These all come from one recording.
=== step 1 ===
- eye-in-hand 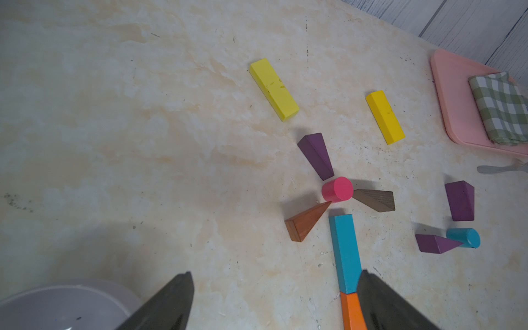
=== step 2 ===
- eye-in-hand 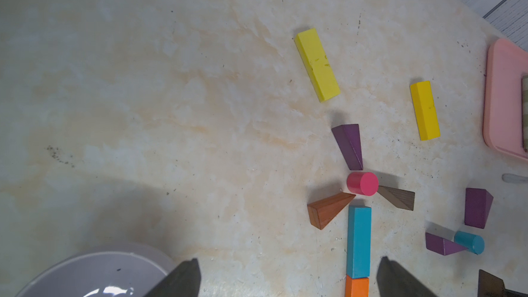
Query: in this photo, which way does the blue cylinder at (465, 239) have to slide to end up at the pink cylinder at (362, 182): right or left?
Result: Left
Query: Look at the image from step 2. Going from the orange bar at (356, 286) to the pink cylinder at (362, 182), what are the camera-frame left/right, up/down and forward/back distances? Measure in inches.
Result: Right 0.2 inches; up 5.3 inches; back 0.4 inches
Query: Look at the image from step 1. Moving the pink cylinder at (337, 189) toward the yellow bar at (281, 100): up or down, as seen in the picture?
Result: Up
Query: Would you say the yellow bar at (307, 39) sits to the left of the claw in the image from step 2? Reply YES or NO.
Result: NO
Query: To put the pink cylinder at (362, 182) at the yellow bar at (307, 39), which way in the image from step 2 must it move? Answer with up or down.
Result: Up
